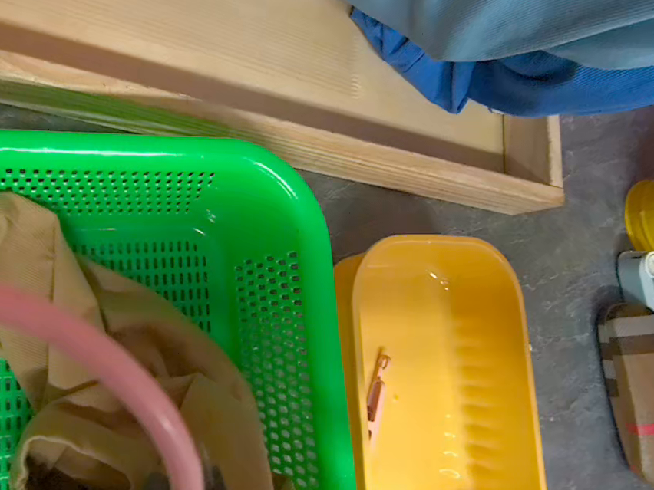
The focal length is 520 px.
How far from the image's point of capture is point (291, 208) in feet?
1.117

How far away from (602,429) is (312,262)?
424 mm

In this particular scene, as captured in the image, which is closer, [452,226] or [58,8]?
[58,8]

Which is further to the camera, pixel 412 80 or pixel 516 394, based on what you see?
pixel 412 80

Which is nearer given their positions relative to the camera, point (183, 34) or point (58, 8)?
point (58, 8)

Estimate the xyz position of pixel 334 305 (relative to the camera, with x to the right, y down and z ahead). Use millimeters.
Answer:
(1, 35, 343)

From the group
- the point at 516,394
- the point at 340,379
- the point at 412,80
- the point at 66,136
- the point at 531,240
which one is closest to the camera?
the point at 66,136

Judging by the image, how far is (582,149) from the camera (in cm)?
67.2

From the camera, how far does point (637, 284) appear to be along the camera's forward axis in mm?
654

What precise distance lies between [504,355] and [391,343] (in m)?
0.088

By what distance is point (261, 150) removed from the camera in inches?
12.83

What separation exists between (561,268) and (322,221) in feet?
1.202

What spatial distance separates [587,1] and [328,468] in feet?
0.981

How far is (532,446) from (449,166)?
21.5cm

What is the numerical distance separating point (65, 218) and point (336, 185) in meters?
0.242

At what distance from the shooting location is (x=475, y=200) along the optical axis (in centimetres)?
54.2

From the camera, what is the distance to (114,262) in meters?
0.353

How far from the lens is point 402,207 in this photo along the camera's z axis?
1.701ft

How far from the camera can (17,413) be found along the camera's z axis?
0.999 feet

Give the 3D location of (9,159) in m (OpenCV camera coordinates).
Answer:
(-0.170, -0.042, 0.244)

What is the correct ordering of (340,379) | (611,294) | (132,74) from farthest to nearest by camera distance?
(611,294)
(132,74)
(340,379)

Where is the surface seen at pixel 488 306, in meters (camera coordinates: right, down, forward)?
(0.127, 0.047, 0.501)

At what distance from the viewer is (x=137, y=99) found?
326mm
